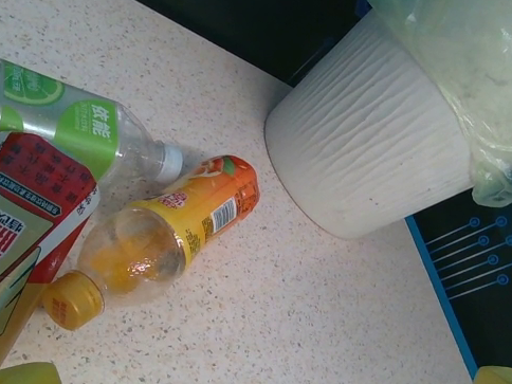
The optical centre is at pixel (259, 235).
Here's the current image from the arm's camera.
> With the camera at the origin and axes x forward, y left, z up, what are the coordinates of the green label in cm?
[25.9, 12.6, 7.7]
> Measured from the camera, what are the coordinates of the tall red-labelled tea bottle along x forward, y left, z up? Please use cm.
[19.1, 12.1, -0.6]
